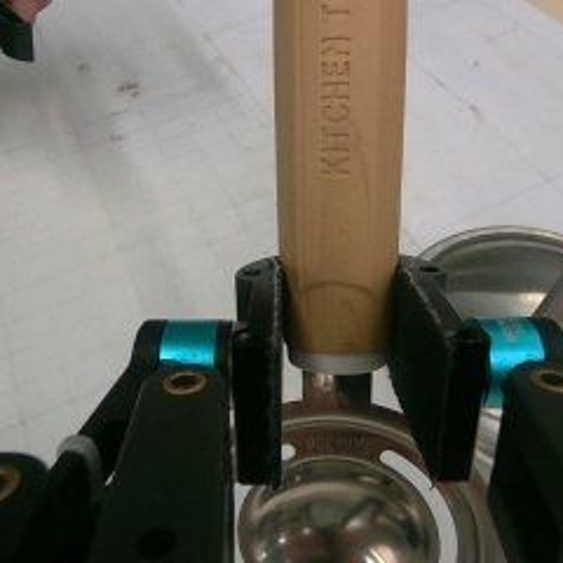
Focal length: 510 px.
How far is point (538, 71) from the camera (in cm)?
37.6
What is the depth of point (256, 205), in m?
0.31
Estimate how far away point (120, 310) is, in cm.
27.4
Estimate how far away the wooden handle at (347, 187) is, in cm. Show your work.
Real size ≈ 2.2 cm
Edges: (277, 187), (399, 187)
Size in the image = 399 - 277 = 122 px
Distance = focal length × real size / size in the image = 510 × 2.2 / 122 = 9.2 cm
